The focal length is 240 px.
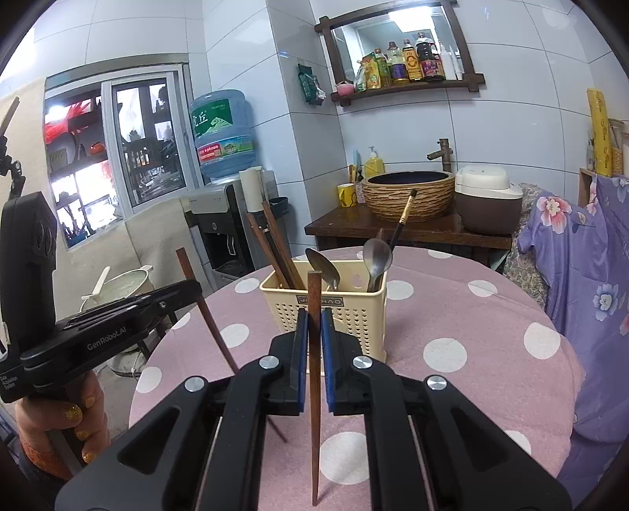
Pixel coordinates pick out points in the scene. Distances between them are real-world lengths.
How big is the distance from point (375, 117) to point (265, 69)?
1.942 ft

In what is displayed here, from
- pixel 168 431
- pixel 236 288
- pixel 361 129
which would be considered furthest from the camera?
pixel 361 129

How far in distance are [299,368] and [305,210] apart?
1006 mm

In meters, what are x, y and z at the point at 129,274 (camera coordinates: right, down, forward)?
(-0.664, 0.073, 0.689)

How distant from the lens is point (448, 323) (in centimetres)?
35.4

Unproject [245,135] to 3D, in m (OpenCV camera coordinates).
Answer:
(-0.293, -0.516, 0.934)

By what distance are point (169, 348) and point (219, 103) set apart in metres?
0.903

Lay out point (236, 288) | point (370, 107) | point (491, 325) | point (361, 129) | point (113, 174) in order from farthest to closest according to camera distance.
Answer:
point (361, 129) → point (370, 107) → point (113, 174) → point (236, 288) → point (491, 325)

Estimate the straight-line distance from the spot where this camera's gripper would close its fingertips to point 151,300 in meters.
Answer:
0.107

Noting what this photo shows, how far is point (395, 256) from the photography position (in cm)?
61.1

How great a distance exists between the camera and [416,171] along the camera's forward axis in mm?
1013

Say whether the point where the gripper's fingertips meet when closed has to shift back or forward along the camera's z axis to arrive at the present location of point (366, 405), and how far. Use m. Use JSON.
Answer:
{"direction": "back", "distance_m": 0.063}

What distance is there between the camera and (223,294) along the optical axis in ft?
1.974

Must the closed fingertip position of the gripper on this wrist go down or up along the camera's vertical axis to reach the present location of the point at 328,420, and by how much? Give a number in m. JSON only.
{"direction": "down", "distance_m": 0.172}

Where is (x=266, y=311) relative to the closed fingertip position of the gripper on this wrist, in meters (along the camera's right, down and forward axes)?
(-0.101, 0.086, 0.372)

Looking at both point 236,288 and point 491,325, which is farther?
point 236,288

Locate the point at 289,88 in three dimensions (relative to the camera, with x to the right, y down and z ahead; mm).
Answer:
(-102, -705, 847)

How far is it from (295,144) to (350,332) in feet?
2.855

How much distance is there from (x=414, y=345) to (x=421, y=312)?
82mm

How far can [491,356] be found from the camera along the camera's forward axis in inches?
10.31

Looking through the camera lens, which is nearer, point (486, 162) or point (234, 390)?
point (234, 390)

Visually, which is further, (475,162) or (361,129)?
(361,129)

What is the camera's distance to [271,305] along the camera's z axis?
0.939 ft

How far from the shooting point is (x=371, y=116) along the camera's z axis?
42.10 inches

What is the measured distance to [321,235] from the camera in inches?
38.81

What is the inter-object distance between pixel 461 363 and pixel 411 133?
42.24 inches

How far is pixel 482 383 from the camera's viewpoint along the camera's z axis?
23.1 centimetres
